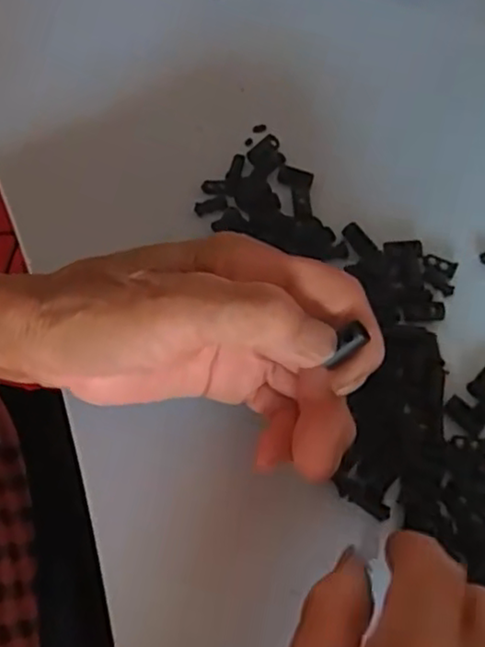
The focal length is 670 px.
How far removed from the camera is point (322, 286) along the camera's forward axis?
233 mm

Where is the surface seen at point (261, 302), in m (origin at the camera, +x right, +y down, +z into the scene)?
(0.006, -0.007, 0.215)

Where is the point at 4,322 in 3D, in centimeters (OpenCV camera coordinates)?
(-8.4, -0.1, 24.2)

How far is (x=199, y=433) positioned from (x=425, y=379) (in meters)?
0.10

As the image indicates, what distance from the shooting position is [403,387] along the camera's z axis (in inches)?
11.66

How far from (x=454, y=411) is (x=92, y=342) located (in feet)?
0.52

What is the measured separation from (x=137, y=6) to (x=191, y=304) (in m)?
0.35

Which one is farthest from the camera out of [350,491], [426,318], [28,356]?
[426,318]

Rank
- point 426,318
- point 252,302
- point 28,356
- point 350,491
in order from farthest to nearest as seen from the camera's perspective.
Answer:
1. point 426,318
2. point 350,491
3. point 28,356
4. point 252,302

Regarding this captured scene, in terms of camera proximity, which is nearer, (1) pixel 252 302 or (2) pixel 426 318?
(1) pixel 252 302

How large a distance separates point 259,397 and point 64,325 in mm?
83

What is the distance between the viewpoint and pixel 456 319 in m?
0.31

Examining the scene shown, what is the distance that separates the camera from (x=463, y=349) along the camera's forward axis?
0.31 meters

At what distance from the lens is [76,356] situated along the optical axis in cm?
23.0

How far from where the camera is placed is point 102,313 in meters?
0.22

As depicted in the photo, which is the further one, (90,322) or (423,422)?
(423,422)

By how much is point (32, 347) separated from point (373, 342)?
0.12 meters

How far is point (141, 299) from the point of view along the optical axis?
215 millimetres

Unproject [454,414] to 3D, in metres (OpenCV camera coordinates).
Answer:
(0.090, 0.038, 0.289)

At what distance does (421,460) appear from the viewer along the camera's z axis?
0.931 feet

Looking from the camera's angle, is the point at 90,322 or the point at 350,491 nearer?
the point at 90,322

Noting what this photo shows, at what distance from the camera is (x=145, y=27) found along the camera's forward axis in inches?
19.56

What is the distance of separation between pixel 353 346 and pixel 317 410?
0.088 feet
